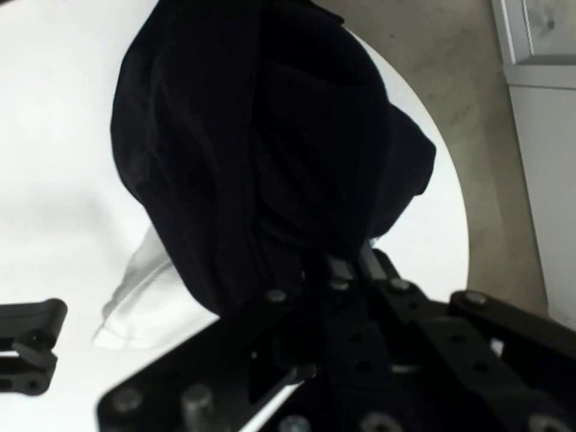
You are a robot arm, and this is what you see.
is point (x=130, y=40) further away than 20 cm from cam yes
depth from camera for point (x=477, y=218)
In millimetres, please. About 1605 mm.
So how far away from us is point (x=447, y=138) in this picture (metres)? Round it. Close to 1.48 m.
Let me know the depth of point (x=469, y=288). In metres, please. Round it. Estimated at 1.70 m.
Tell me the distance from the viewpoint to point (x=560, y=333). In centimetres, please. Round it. Approximately 11 cm.
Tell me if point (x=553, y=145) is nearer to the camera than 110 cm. no
